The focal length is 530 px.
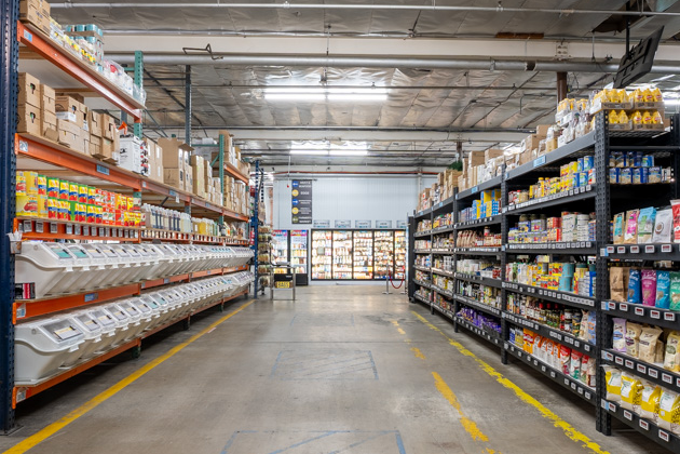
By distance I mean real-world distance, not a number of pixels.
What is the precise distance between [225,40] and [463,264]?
5752 millimetres

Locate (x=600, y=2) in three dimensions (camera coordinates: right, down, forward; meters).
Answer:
(4.16, -3.54, 8.40)

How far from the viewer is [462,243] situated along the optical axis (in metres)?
9.27

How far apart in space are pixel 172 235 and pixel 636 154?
6561 mm

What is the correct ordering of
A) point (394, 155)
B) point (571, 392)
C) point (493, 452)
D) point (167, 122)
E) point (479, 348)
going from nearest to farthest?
point (493, 452) → point (571, 392) → point (479, 348) → point (167, 122) → point (394, 155)

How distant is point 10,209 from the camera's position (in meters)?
4.14

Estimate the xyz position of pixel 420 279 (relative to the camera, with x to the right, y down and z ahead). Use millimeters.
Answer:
(2230, 1465, 14383)

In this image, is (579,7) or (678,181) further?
(579,7)

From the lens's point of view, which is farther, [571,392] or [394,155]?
[394,155]

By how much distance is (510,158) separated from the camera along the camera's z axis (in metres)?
6.74

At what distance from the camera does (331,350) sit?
7333mm

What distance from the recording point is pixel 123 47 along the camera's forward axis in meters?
9.46

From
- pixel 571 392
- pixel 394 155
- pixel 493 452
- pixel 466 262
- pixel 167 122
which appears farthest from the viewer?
pixel 394 155

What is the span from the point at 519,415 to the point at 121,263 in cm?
408

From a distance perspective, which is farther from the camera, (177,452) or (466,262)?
(466,262)

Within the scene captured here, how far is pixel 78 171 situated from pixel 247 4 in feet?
12.8

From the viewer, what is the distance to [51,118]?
15.0 ft

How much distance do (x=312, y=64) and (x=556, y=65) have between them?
177 inches

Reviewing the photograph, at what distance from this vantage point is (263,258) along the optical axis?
18.1 meters

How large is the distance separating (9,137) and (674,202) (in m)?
4.70

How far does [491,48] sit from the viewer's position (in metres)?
9.61

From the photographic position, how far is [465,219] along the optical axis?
9.06 metres

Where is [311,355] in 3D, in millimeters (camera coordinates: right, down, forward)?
(-373, 1730, 7033)
